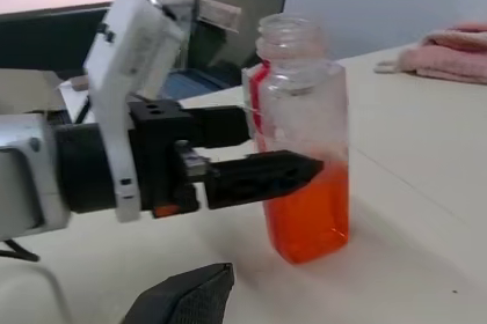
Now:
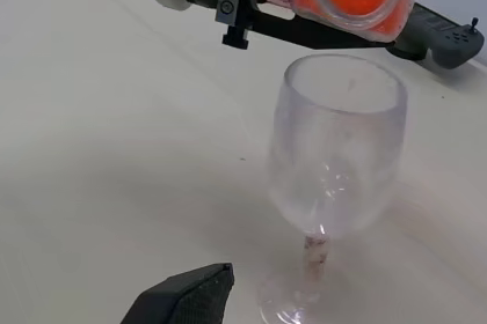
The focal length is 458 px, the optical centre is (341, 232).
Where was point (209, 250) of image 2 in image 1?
out of view
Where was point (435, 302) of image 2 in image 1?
out of view
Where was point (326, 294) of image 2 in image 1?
out of view
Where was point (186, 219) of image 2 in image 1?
out of view
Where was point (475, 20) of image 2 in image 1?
out of view
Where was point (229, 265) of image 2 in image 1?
on the gripper
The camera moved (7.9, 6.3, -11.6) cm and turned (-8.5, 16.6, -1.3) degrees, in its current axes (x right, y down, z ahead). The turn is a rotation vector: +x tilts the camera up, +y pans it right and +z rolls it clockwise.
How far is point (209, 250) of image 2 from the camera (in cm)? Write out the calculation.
Match in image 1: out of view, so can't triangulate
Depth: about 33.6 cm
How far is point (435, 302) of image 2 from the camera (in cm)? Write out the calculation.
Match in image 1: out of view, so can't triangulate
Depth: about 34.6 cm
